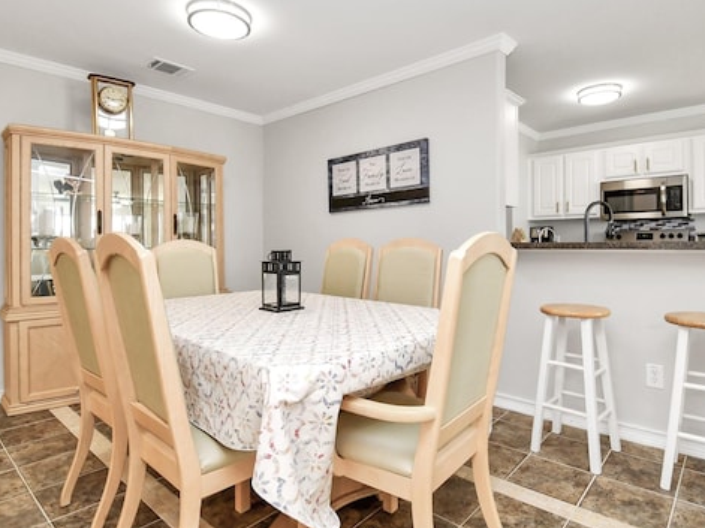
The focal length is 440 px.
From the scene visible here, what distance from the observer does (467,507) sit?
1814 millimetres

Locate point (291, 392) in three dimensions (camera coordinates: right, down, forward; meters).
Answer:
(-0.15, 0.32, 1.12)

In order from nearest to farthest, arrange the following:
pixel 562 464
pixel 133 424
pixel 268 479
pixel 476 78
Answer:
pixel 268 479 → pixel 133 424 → pixel 562 464 → pixel 476 78

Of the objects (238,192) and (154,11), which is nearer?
(154,11)

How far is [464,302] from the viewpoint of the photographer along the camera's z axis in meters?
1.14

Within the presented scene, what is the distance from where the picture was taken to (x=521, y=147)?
479 cm

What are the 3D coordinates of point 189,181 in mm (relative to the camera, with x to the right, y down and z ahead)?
(-1327, -677, 3632)

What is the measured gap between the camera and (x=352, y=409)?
121 cm

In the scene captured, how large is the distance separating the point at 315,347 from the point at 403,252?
4.14 ft

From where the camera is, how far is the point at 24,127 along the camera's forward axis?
2771 mm

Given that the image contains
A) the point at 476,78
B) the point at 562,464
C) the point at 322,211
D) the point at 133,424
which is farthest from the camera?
the point at 322,211

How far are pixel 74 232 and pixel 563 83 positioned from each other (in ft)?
12.6

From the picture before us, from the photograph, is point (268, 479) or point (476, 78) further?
point (476, 78)

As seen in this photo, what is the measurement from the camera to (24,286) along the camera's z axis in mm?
2879

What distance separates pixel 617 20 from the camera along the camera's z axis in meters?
2.47

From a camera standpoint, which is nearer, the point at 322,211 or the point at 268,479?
the point at 268,479

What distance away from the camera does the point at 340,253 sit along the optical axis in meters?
2.83

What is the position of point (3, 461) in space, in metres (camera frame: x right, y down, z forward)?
(-1.69, 0.95, 2.25)

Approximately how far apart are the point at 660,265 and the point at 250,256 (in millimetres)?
3368

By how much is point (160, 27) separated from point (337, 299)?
6.29ft

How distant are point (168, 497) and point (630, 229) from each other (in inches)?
177

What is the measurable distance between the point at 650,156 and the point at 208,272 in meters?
4.10

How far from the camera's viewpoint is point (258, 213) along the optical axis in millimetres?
4445
